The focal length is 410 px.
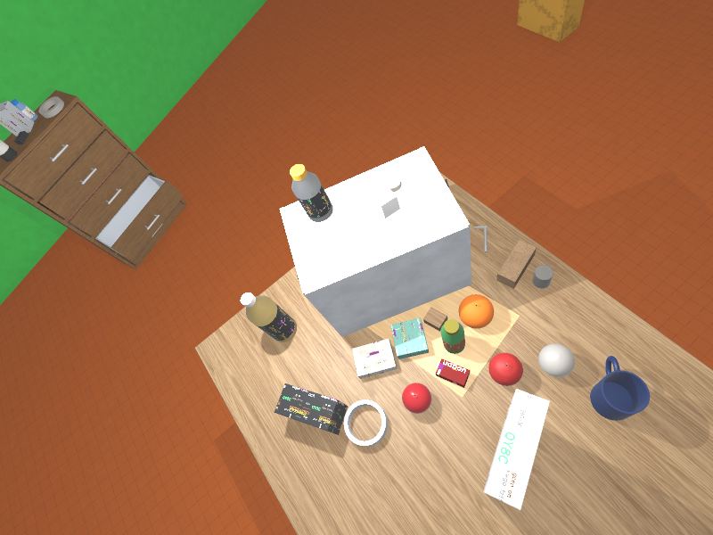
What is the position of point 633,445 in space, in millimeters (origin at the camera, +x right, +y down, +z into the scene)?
(518, 333, 773)

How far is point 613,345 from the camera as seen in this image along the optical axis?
0.86 metres

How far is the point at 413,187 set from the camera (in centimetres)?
85.0

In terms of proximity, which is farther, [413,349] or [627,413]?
[413,349]

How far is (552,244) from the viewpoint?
1.93 m

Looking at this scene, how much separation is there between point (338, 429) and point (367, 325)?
24.7cm

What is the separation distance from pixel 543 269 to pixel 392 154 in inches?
65.51

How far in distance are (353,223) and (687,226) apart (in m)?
1.75

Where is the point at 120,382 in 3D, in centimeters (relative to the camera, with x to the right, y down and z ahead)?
(-124.8, 61.1, 218.4)

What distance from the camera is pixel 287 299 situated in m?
1.11

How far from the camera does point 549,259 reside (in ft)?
3.21

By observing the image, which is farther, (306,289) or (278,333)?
(278,333)

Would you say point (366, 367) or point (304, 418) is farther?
point (366, 367)

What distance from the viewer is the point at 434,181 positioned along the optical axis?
33.22 inches

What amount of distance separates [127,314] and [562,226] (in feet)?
7.85

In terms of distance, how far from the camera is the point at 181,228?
2597 mm

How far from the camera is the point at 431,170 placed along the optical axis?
85.8 centimetres
